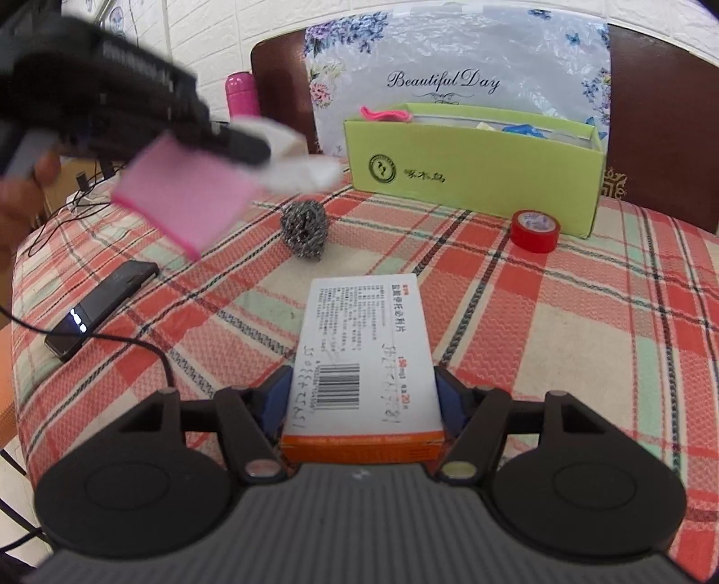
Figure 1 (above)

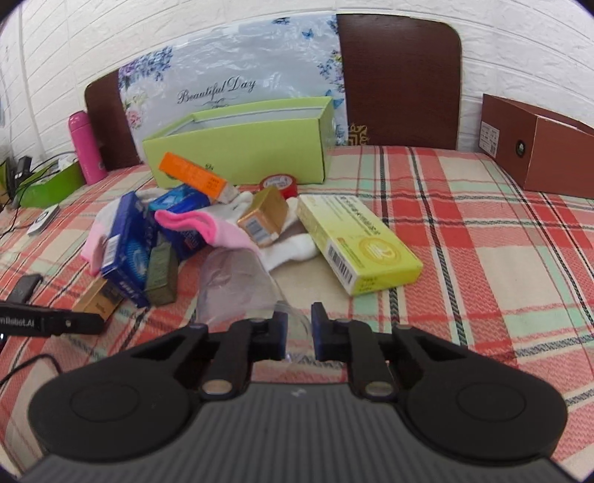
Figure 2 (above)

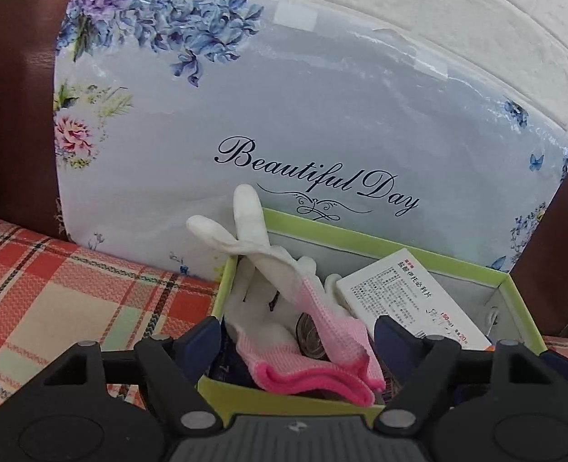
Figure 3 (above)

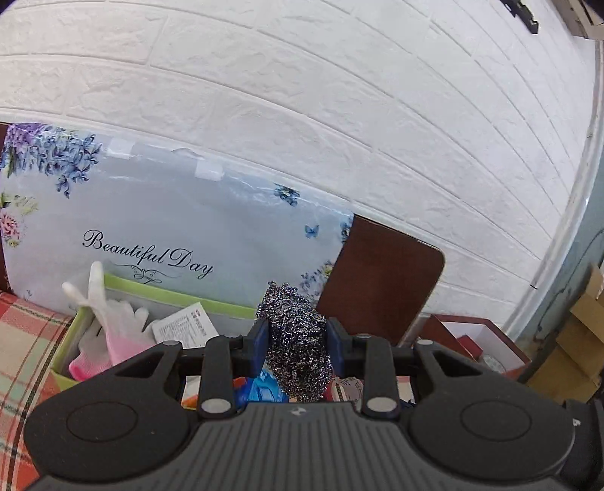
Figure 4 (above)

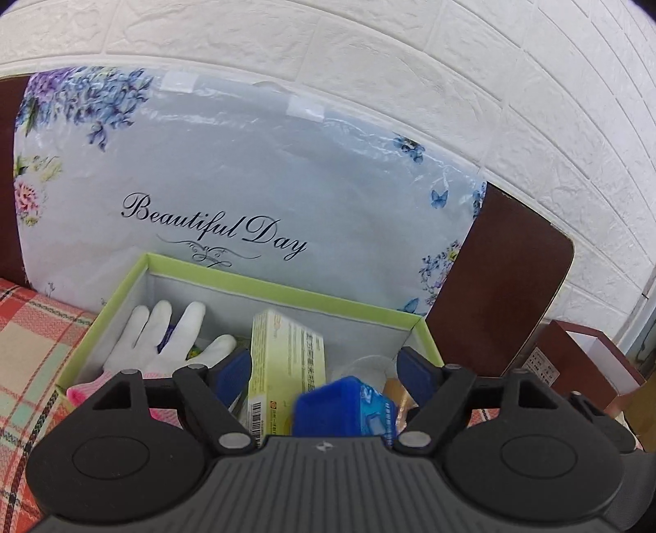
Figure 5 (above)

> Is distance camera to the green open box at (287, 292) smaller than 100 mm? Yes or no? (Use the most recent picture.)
No.
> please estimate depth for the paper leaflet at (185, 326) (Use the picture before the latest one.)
That's 281 mm.
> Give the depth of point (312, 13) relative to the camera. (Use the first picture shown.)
About 445 mm.
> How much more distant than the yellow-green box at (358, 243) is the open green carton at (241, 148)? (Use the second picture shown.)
Something like 128 mm.
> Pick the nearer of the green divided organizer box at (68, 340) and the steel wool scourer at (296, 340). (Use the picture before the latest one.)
The steel wool scourer is nearer the lens.
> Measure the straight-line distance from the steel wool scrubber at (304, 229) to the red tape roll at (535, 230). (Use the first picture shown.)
Estimated: 195 mm.
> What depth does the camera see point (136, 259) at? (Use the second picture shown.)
The depth is 208 mm.
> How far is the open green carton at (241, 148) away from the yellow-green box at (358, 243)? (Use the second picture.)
~213 mm
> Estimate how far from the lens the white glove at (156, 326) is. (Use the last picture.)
Roughly 229 mm from the viewpoint.
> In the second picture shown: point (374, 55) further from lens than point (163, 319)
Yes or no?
Yes.
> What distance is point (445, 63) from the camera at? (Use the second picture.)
Roughly 346 mm.
